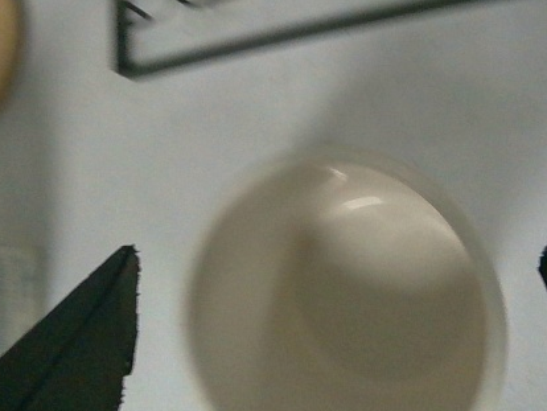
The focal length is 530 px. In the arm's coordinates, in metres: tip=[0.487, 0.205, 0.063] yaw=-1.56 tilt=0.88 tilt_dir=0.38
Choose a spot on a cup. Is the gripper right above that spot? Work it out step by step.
Cup: at (346, 321)
Where the gripper would land: (413, 266)
Offset right in the image ≈ -0.027 m
Offset up in the image ≈ -0.022 m
Image right, in the arm's axes = (cos(yaw), sin(yaw)) = (cos(-1.56), sin(-1.56)) = (0.011, -1.000)
Image up, in the arm's axes = (-sin(yaw), cos(yaw)) = (1.000, 0.011)
Move = offset right * image right + offset up * image up = -0.027 * (0.011, -1.000) + (-0.022) * (1.000, 0.011) = (-0.022, 0.027) m
New position = tip + move = (0.487, 0.205) + (-0.022, 0.027) = (0.465, 0.232) m
Distance to move = sqrt((-0.022)^2 + 0.027^2) = 0.035 m
Lined up (within 0.02 m)? 0.035 >= 0.02, so no
